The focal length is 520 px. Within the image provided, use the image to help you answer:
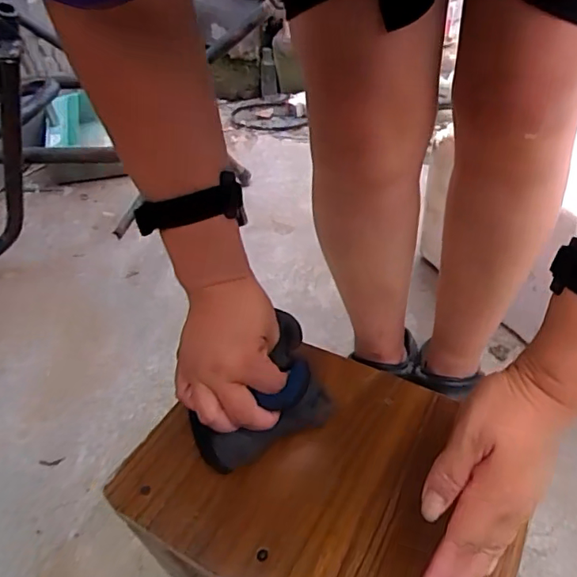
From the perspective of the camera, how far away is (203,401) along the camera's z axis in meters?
0.406

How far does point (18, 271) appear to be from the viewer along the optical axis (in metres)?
1.064

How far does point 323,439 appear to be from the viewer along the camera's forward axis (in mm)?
430

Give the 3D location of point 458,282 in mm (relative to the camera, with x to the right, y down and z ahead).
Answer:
(200, -8, 587)

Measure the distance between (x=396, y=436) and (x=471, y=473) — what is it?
0.124 metres

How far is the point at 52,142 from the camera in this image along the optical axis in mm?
1196

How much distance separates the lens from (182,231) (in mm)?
403

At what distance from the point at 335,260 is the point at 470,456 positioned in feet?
1.090

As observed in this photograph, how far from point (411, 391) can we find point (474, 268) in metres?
0.178

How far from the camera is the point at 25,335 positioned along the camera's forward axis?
0.945m

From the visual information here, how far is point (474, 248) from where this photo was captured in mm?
533

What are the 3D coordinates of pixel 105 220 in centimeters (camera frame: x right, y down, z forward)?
(-37.9, -14.5, 113.2)

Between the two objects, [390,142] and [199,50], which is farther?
[390,142]

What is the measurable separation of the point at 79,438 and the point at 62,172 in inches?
26.98

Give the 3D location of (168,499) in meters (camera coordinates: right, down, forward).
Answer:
(-0.089, 0.161, 0.412)

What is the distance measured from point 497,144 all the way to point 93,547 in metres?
0.656

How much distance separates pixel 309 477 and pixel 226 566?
8.4cm

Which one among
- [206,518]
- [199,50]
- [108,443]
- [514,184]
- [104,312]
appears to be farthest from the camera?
[104,312]

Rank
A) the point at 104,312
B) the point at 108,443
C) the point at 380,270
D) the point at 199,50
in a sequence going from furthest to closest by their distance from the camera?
the point at 104,312, the point at 108,443, the point at 380,270, the point at 199,50

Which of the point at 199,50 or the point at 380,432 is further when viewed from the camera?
the point at 380,432

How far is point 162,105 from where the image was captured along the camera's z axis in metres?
0.369

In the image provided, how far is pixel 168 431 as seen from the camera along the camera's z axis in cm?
45.4

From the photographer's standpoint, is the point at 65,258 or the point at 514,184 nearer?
the point at 514,184
